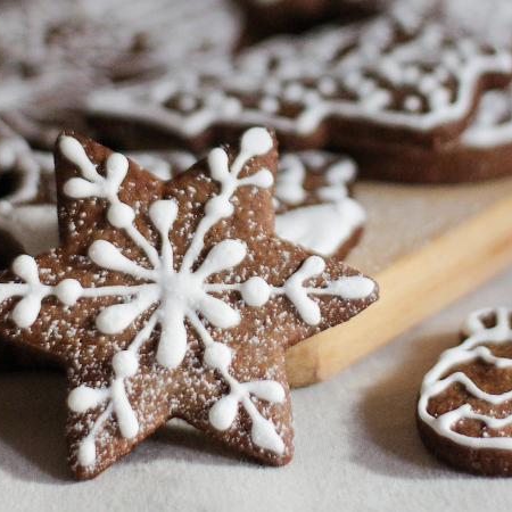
the decorated cookie with dot pattern at column 323, row 99 measured length = 0.096 m
